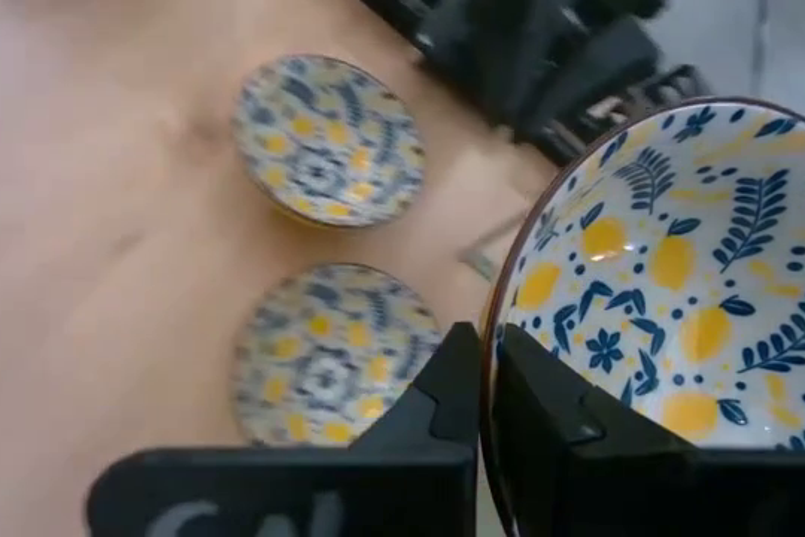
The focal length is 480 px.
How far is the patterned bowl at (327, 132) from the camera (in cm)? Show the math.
Actual size ≈ 12.0 cm
Opposite edges: (237, 140), (419, 140)
Apparent size = 419 - 237 = 182 px
Distance from the camera = focal length × actual size / apparent size = 480 × 12.0 / 182 = 31.6 cm
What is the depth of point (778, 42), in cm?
317.6
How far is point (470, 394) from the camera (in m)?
0.070
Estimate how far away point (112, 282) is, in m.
0.271
